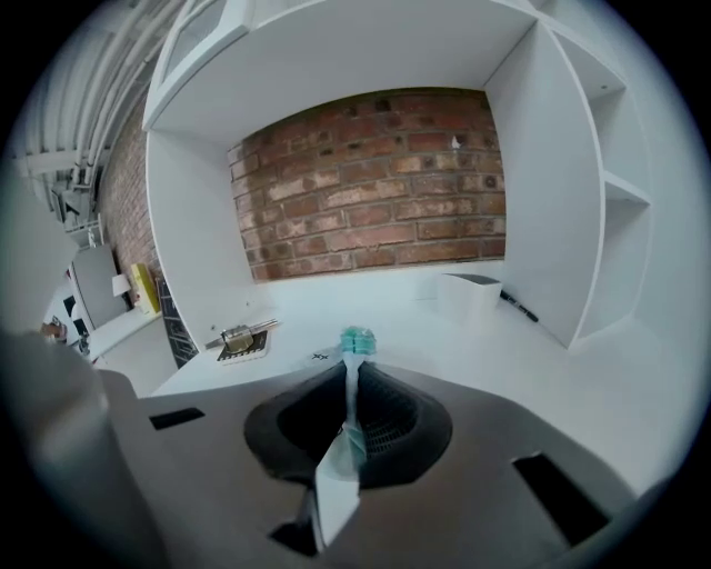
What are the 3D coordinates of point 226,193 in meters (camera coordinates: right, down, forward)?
(-0.363, -0.242, 0.371)

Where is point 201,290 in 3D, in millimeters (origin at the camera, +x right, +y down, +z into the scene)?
(-354, 25, 306)

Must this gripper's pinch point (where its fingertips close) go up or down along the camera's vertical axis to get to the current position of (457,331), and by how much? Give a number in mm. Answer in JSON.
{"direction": "down", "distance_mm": 37}

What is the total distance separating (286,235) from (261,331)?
0.957ft

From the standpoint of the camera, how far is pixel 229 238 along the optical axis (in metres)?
0.393

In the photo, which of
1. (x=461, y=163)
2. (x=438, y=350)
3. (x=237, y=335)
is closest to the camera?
(x=438, y=350)

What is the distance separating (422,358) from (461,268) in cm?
24.5

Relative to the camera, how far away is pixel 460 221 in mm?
393

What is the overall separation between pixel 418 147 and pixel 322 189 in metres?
0.276

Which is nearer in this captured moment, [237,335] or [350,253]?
[237,335]

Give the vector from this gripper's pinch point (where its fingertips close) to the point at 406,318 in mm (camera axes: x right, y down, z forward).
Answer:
(110, 25, 218)

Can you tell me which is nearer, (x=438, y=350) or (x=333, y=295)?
(x=438, y=350)

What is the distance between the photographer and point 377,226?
1.424 ft

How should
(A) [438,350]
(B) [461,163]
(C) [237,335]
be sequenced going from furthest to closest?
(B) [461,163]
(C) [237,335]
(A) [438,350]

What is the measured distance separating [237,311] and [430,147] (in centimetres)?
67.7

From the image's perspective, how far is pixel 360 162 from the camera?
0.382 m

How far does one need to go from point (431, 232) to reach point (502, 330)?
0.953 feet

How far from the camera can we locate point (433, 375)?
188 mm

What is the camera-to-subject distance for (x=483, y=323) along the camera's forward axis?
10.14 inches

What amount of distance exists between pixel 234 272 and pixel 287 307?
0.586ft

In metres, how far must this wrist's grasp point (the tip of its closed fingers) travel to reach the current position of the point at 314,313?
0.308

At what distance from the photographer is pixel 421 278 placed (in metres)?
0.372

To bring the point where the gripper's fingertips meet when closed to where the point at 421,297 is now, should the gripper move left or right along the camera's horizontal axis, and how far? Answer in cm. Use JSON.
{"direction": "right", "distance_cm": 16.7}

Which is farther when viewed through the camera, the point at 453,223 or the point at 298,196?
the point at 298,196

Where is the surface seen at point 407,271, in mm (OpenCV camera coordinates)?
(120, -19, 375)

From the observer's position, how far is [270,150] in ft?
1.298

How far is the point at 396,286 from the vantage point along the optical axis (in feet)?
1.275
